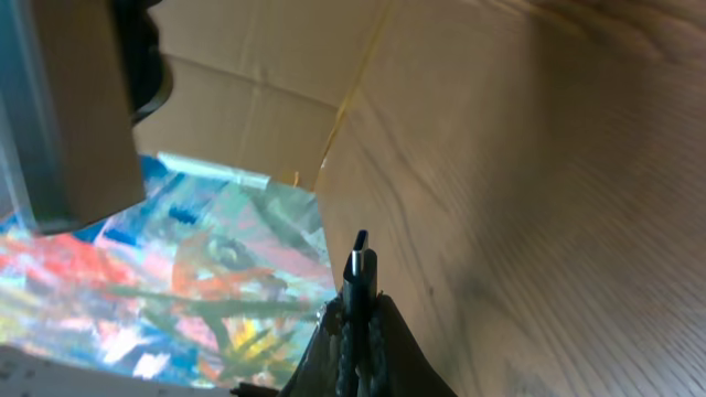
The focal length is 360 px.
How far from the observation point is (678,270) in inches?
7.03

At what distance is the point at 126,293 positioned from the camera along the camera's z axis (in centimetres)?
95.1

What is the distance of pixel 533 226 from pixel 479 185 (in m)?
0.072

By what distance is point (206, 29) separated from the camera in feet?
2.051

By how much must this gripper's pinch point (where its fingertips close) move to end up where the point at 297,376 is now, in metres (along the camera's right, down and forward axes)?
(-0.009, -0.004, -0.034)

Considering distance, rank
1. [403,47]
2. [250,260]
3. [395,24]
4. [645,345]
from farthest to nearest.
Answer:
[250,260], [395,24], [403,47], [645,345]

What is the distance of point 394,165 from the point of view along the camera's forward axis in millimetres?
489

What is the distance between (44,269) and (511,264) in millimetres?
1049

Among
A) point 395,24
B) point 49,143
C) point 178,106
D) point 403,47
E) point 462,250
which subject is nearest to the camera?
point 49,143

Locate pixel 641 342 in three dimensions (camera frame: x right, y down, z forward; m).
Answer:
(0.154, 0.077, 0.187)

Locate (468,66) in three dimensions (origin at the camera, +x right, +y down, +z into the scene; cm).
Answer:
(12.6, -13.8, 37.8)

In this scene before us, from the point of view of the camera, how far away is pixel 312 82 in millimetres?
708

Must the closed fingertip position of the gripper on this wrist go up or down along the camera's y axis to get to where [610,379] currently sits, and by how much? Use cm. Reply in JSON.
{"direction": "down", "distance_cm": 6.7}

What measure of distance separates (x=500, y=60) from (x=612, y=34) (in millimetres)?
105

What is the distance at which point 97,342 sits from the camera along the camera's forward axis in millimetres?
1035

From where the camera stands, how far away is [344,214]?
2.040ft

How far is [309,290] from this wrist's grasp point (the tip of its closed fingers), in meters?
1.014

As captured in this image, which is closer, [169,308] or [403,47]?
[403,47]

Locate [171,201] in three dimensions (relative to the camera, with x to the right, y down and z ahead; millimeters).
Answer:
(-408, 11, 817)

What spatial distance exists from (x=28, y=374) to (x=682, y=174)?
442mm

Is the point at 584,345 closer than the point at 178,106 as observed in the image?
Yes

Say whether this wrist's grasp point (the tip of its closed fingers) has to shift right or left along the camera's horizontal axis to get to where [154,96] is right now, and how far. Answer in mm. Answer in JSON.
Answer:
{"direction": "left", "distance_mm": 116}

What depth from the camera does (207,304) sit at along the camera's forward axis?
1.035 m

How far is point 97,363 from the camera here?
108.5 cm

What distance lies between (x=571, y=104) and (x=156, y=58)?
27.7 cm

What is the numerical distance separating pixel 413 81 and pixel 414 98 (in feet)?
0.103

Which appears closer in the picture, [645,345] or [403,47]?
[645,345]
